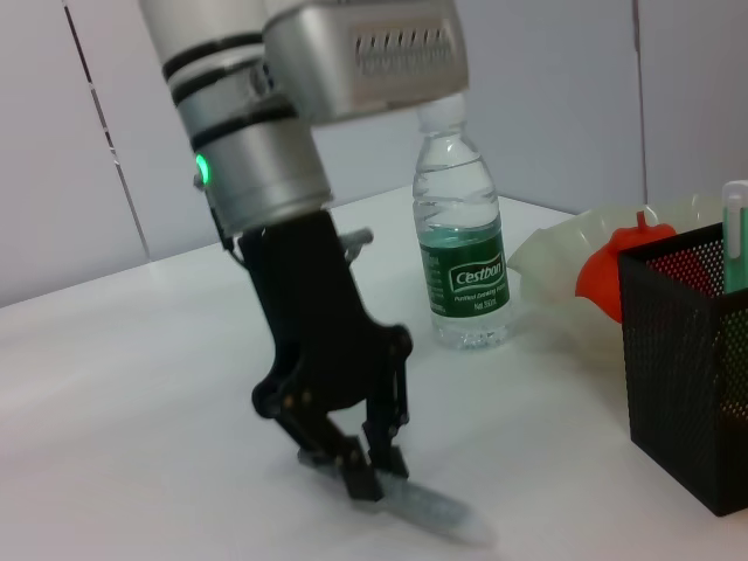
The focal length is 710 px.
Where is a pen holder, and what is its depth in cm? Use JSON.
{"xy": [691, 350], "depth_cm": 30.8}
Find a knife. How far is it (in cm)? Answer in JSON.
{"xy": [429, 511], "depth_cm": 34.6}
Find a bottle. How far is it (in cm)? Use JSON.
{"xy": [462, 251], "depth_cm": 48.1}
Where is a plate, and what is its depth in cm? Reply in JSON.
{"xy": [559, 260], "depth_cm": 54.3}
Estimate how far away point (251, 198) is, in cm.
31.5
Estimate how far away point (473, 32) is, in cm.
81.5
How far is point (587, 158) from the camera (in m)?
0.709
